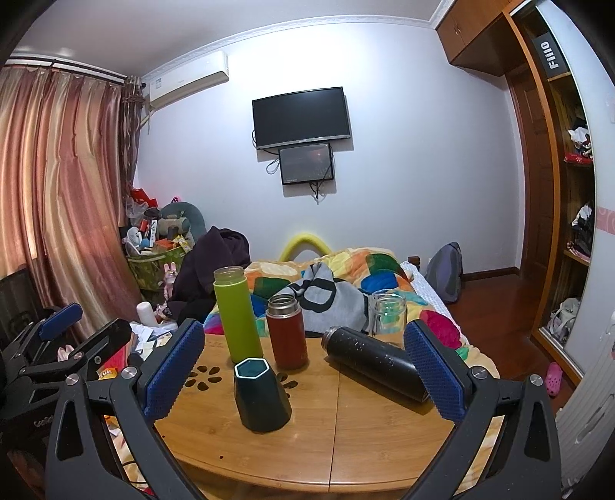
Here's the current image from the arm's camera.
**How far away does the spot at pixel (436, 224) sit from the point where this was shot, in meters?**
1.781 meters

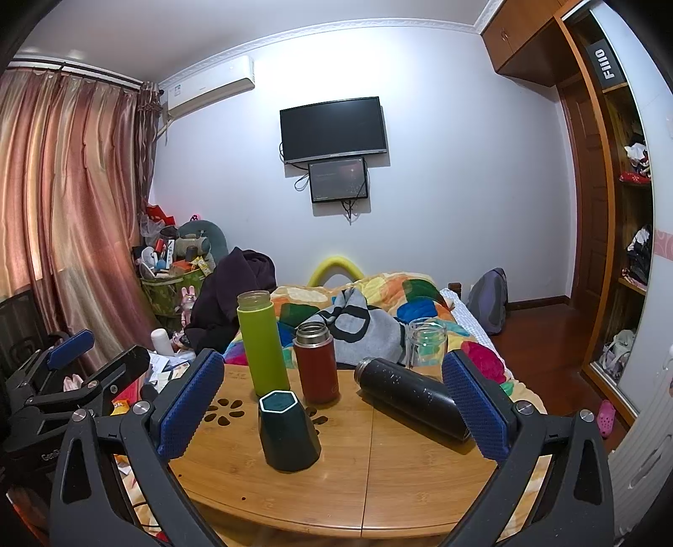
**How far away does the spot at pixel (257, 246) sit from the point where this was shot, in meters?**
2.037 meters

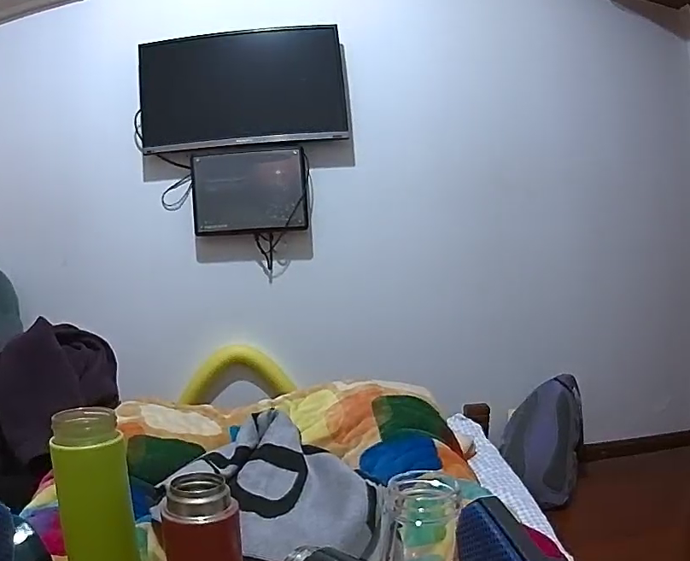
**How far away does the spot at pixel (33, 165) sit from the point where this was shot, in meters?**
1.823 meters

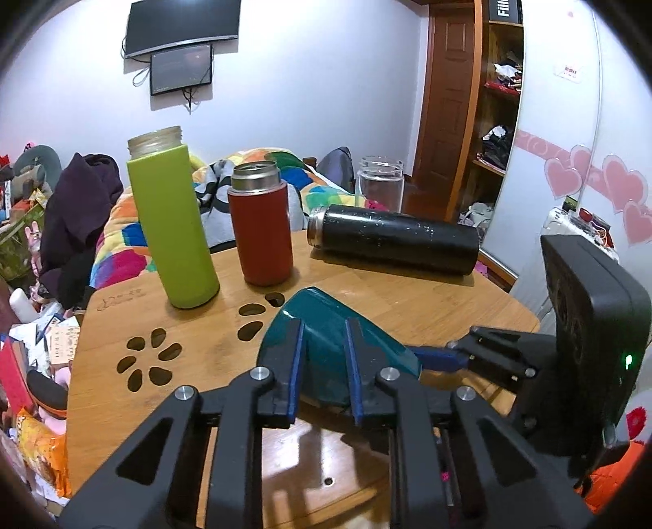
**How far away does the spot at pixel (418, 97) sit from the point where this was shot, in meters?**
2.001 meters

